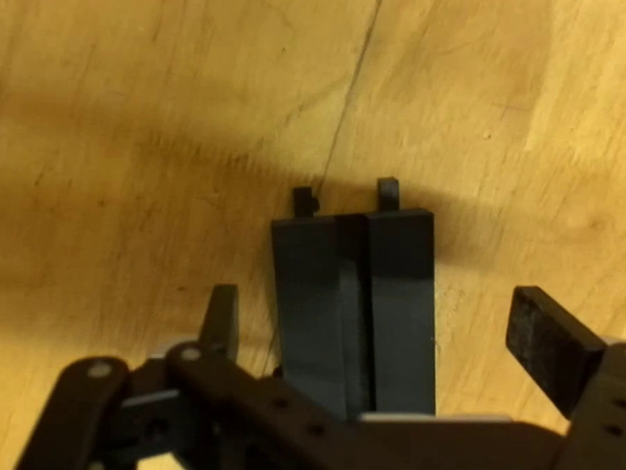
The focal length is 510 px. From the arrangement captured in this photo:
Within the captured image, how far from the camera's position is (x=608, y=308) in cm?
23.8

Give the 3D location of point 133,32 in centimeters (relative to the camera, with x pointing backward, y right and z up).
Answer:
(-18.7, -6.8, 7.6)

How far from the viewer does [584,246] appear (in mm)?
230

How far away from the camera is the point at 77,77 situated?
0.616ft

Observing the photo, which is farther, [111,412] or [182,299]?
[182,299]

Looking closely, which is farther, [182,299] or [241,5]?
[182,299]

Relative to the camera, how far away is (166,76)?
0.630ft

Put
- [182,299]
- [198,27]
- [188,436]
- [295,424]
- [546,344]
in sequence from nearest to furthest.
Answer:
[295,424]
[188,436]
[546,344]
[198,27]
[182,299]

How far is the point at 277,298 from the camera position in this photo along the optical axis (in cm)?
21.7

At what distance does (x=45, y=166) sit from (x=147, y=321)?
0.075 meters

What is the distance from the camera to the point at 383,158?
21.0 cm

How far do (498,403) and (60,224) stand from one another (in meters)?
0.209

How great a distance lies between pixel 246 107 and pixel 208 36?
0.030m

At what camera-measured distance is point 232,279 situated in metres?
0.213

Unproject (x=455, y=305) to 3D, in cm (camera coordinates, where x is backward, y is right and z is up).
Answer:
(-22.8, 6.2, -3.1)

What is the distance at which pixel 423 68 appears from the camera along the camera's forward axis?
20.4cm

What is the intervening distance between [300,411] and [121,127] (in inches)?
5.82

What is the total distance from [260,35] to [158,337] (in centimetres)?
13.1

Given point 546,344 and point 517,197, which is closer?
point 546,344

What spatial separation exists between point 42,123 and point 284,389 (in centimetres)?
15.5

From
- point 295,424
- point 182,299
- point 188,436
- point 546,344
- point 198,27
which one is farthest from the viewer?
point 182,299

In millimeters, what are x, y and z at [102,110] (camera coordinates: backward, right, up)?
(-192, -82, 48)

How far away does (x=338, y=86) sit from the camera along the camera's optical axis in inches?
7.93
